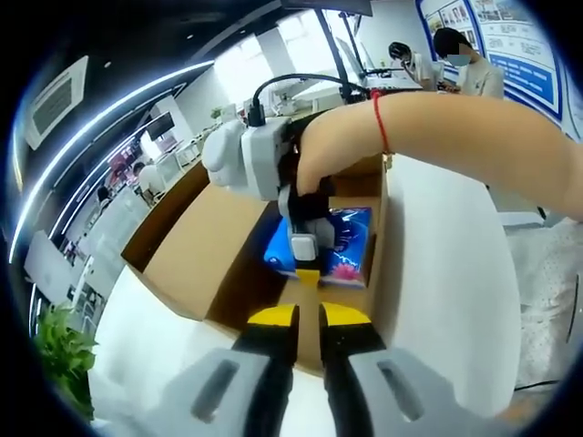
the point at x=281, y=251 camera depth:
23.8 centimetres
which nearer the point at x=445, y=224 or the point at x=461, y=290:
The point at x=461, y=290
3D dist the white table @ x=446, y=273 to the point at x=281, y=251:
22.1 centimetres
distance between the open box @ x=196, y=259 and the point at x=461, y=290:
33.6 centimetres
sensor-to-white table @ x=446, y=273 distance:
19.2 centimetres
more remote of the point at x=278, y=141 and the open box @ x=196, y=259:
The open box @ x=196, y=259
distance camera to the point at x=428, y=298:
18.3 centimetres
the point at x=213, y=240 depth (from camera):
22.6 centimetres
